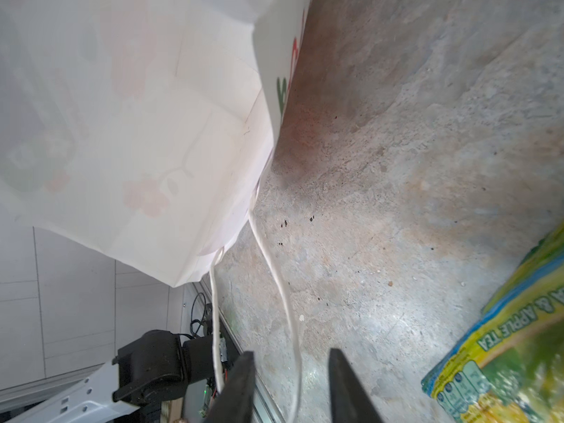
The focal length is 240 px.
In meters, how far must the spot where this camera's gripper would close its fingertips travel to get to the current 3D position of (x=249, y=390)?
0.018

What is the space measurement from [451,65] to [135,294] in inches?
29.50

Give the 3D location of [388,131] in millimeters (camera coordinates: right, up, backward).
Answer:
(80, 56, -180)

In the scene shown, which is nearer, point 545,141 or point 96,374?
point 545,141

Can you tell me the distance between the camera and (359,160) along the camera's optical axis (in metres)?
0.200

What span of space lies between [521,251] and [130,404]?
17.25 inches

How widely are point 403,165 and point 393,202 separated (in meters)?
0.026

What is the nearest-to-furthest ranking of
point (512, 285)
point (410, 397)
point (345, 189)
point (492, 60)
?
point (512, 285)
point (492, 60)
point (410, 397)
point (345, 189)

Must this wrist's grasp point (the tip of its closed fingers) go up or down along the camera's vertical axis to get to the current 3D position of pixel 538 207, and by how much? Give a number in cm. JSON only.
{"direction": "up", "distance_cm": 5.8}

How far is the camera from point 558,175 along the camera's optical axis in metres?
0.107

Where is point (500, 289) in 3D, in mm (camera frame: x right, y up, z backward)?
(110, -37, -112)

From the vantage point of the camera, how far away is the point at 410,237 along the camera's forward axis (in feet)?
0.529

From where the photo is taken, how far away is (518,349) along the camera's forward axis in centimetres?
9.2

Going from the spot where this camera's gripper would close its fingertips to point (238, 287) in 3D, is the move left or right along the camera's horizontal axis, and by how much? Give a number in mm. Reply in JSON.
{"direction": "left", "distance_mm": 73}

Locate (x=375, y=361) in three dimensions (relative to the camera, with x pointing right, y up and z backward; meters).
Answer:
(0.075, -0.111, -0.178)

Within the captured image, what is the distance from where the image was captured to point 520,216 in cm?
11.6

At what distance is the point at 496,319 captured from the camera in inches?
4.07

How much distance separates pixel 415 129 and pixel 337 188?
77 mm

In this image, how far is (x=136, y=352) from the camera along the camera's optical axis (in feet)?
1.118

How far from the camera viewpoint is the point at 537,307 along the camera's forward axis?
0.296 ft

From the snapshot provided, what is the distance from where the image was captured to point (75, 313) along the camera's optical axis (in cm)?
57.9

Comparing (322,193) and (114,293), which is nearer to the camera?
(322,193)

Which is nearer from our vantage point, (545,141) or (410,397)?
(545,141)

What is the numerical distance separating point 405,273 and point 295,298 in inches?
5.31

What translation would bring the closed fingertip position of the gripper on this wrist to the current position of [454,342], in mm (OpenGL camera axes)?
(103, -19, -45)

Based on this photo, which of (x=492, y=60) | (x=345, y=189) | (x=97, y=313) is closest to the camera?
(x=492, y=60)

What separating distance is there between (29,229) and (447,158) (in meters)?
0.719
